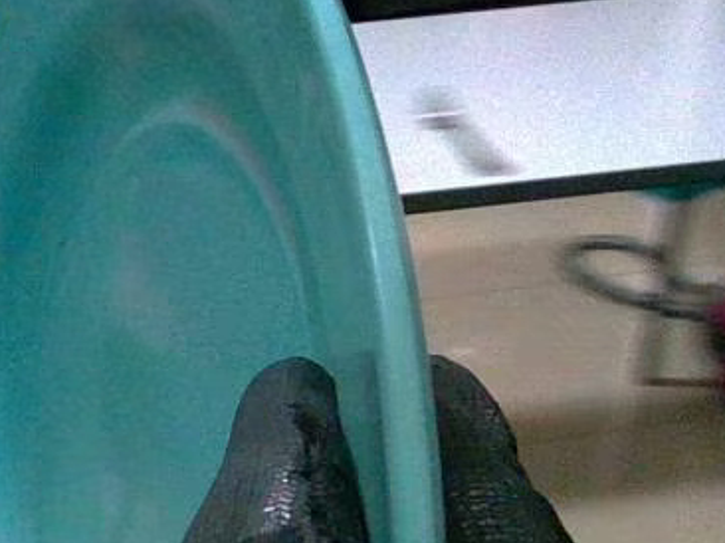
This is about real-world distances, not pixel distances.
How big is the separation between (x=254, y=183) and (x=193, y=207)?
0.067 feet

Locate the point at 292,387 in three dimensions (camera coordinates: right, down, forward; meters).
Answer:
(-0.007, 0.012, 0.080)

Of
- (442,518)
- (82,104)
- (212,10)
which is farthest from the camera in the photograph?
(82,104)

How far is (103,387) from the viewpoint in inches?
6.44

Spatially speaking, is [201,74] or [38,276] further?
[38,276]

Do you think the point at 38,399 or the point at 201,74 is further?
the point at 38,399

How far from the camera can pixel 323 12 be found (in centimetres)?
7.1

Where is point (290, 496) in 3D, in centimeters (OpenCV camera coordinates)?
(-0.6, 1.8, 6.4)

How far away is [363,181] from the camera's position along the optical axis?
2.58 inches

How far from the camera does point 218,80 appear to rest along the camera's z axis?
0.117 meters

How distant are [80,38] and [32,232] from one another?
0.055 m

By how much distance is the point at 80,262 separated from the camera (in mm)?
170

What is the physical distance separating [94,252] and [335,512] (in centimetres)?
11.6

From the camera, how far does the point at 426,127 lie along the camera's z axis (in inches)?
27.20

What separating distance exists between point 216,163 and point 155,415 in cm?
4.9

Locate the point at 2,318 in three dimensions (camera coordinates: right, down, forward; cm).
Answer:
(-9.0, 1.1, 19.3)

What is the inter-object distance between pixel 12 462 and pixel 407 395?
0.162 metres

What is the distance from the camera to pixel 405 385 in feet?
0.205

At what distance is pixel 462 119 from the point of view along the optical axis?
709 millimetres

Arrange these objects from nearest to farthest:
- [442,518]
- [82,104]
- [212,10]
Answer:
[442,518], [212,10], [82,104]

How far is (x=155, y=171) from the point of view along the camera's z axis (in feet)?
0.465

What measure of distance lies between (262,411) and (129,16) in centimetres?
8.5

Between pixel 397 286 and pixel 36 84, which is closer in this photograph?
pixel 397 286
